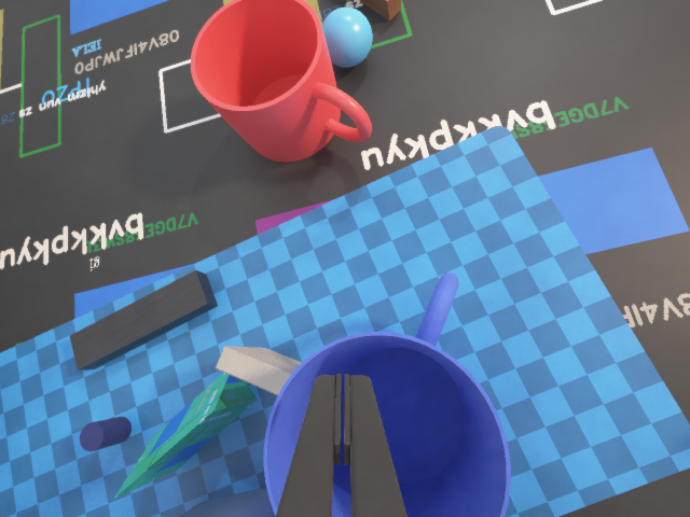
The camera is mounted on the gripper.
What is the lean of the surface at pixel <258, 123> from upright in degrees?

2°

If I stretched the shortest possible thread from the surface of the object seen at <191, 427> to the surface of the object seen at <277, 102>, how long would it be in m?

0.167 meters

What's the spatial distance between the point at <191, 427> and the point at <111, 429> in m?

0.092 meters

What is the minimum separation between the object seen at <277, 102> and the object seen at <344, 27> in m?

0.007 meters

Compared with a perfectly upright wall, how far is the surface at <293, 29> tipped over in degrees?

2°

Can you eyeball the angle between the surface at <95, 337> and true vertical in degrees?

90°

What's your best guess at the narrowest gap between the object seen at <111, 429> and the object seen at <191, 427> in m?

0.021 meters

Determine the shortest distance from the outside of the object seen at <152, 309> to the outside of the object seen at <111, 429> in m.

0.043 meters

